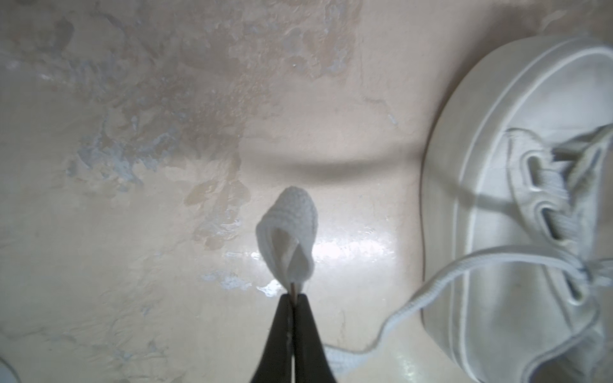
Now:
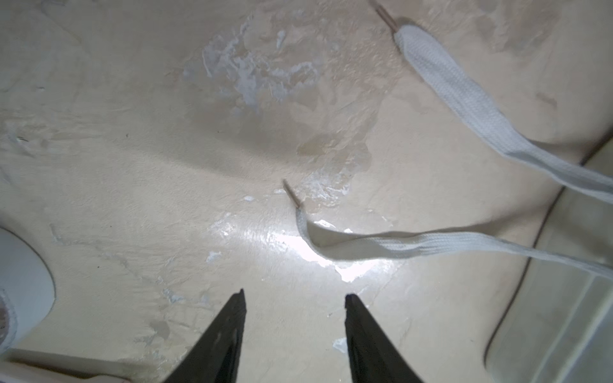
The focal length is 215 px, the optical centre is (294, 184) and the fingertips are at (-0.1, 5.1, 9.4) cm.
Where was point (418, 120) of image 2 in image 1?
[275, 148]
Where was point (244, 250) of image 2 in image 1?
[171, 297]
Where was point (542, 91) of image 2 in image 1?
[368, 95]
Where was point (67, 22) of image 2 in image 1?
out of view
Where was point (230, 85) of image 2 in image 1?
[108, 169]
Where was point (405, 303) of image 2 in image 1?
[331, 298]
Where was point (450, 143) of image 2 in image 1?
[310, 159]
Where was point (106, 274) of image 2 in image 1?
[59, 353]
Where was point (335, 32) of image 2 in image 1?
[177, 104]
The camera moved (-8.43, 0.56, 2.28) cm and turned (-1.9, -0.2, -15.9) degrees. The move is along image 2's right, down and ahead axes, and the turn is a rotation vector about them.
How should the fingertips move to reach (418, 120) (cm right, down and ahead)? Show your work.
In image 1: (275, 148)
Lens distortion: small
Without the rotation = (275, 148) rotated by (1.9, 0.2, 15.9) degrees = (287, 137)
Parallax in x = 287 - 418 = -131 px
Pixels from centre = 287 - 294 = -7 px
Depth = (focal length * move right - pixels from centre * move ahead) / parallax = (215 * (-8.43) - (-7) * 2.28) / (-131) = (-1812.45 - (-15.96)) / (-131) = -1796.49 / (-131) = 13.7 cm
Right of the camera ≈ 8.0 cm
Down from the camera ≈ -3.9 cm
Offset = (right, down, depth) - fingertips = (8.0, -3.9, 13.7) - (-0.1, 5.1, 9.4) = (8.1, -9.0, 4.3) cm
Between the fingers? no
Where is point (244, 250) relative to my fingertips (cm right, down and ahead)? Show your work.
In image 1: (171, 297)
Lens distortion: small
Without the rotation = (171, 297) rotated by (1.9, 0.2, 15.9) degrees = (149, 251)
Parallax in x = 149 - 244 = -95 px
Pixels from centre = 149 - 294 = -145 px
Depth = (focal length * move right - pixels from centre * move ahead) / parallax = (215 * (-8.43) - (-145) * 2.28) / (-95) = (-1812.45 - (-330.6)) / (-95) = -1481.85 / (-95) = 15.6 cm
Right of the camera ≈ -3.6 cm
Down from the camera ≈ 4.5 cm
Offset = (right, down, depth) - fingertips = (-3.6, 4.5, 15.6) - (-0.1, 5.1, 9.4) = (-3.5, -0.6, 6.2) cm
Between the fingers? no
